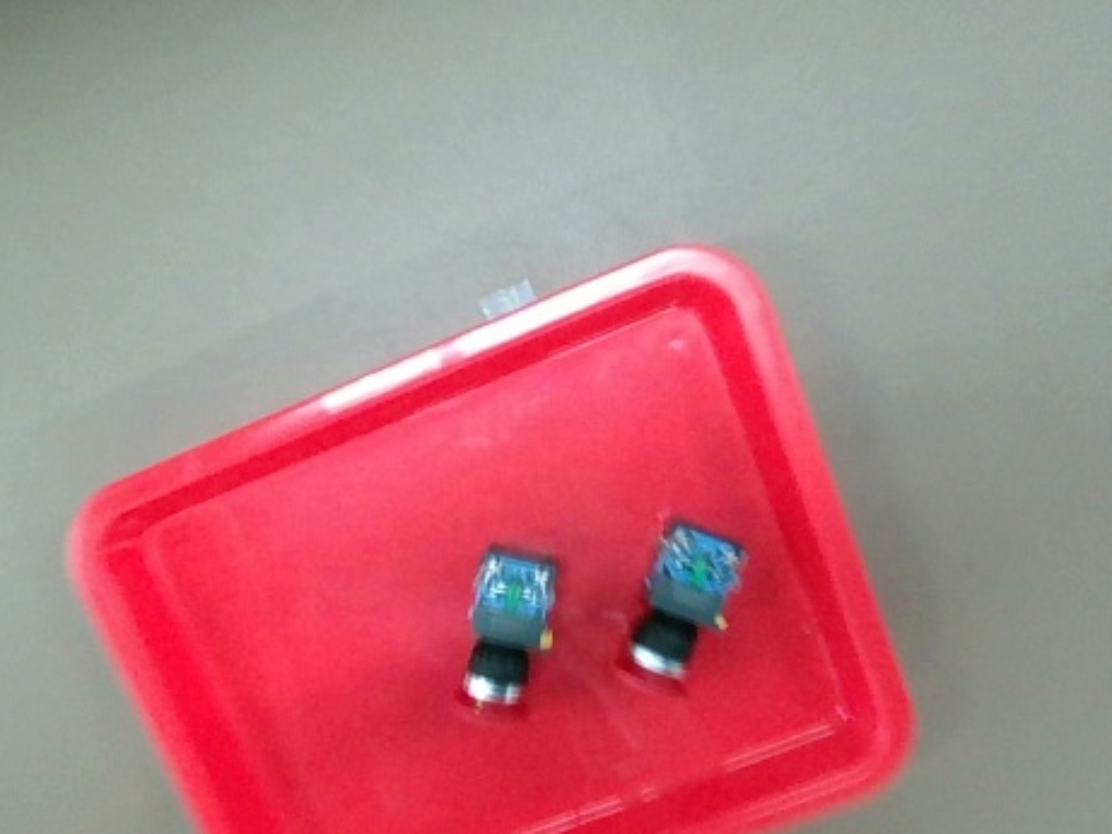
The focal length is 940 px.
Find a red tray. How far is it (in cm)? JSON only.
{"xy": [278, 577], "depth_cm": 46.2}
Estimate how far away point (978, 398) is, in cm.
42.5
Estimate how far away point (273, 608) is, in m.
0.466
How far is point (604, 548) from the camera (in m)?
0.449
